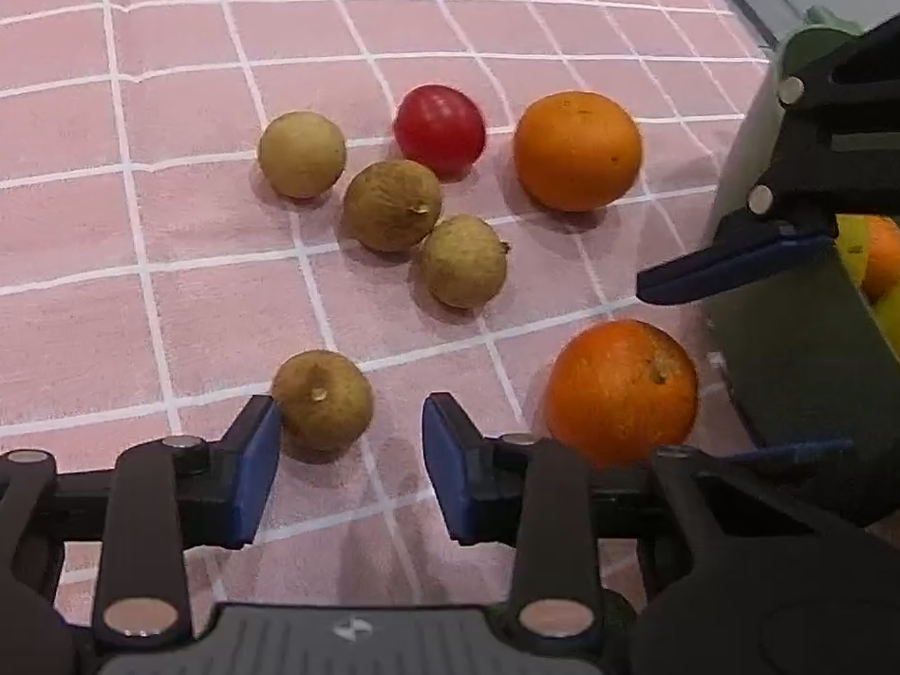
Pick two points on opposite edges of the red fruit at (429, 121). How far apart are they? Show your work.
Physical size ≈ 3.1 cm
Edge pixels: (401, 105), (481, 153)
Size in the image = √((481 - 401)² + (153 - 105)²) = 93 px
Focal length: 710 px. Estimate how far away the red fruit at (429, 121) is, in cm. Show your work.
Distance from the camera = focal length × physical size / size in the image = 710 × 3.1 / 93 = 23.7 cm
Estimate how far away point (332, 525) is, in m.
0.167
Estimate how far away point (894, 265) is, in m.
0.223
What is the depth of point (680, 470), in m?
0.092
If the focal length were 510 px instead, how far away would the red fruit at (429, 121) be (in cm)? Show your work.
Distance from the camera = focal length × physical size / size in the image = 510 × 3.1 / 93 = 17.0 cm
